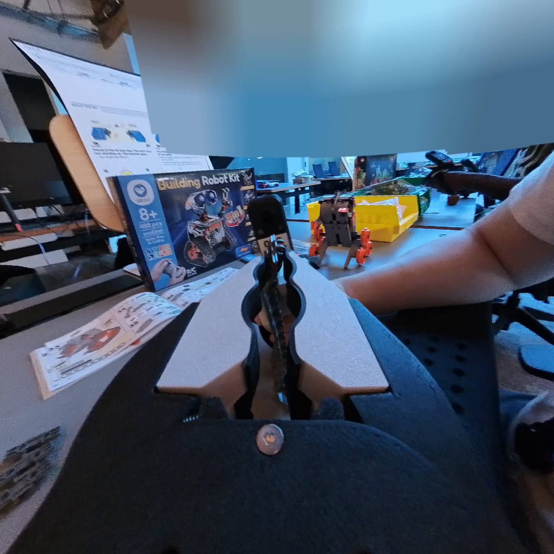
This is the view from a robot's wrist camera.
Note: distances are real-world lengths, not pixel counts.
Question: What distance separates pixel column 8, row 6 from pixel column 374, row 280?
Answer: Around 505.2 centimetres, point to point.

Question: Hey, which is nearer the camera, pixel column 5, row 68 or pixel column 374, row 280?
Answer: Pixel column 374, row 280 is closer.

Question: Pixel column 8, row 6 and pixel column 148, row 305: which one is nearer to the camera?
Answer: Pixel column 148, row 305 is nearer the lens.

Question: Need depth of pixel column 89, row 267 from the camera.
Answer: The camera is 305.5 centimetres from pixel column 89, row 267.

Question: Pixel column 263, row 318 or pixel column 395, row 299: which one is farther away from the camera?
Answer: Pixel column 395, row 299, by depth.

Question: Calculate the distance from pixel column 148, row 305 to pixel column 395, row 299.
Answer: It's about 37.8 centimetres.

